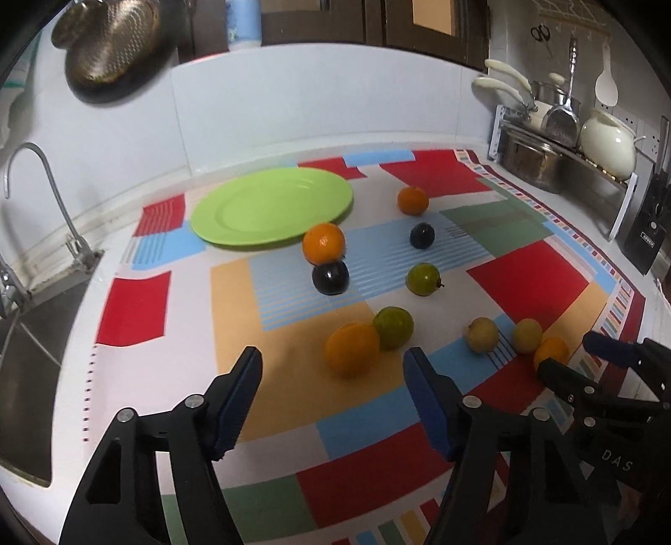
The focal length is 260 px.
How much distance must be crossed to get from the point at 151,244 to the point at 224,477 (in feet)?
1.010

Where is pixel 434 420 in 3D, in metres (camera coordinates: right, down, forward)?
(0.035, 0.047, 0.075)

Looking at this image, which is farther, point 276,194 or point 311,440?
point 276,194

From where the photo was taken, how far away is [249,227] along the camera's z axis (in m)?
0.295

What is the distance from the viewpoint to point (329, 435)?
0.136m

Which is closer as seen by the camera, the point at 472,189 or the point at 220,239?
the point at 220,239

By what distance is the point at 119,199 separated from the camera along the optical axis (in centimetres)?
33.1

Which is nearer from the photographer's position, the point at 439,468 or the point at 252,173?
the point at 439,468

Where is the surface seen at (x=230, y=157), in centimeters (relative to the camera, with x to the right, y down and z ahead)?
(-17.8, -22.1, 38.4)

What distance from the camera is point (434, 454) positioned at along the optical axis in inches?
4.78

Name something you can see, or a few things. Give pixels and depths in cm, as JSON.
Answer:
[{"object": "cloth", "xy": [139, 306], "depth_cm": 20.9}, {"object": "green fruit", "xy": [393, 333], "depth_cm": 16.7}]

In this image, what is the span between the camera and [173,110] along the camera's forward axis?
0.284 meters

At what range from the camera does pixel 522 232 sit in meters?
0.292

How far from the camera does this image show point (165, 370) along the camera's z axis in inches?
6.47

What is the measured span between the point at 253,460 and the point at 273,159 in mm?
433

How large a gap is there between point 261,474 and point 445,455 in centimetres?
11.2

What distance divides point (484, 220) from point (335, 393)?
306 millimetres

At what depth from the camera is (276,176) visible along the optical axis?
38.5 cm
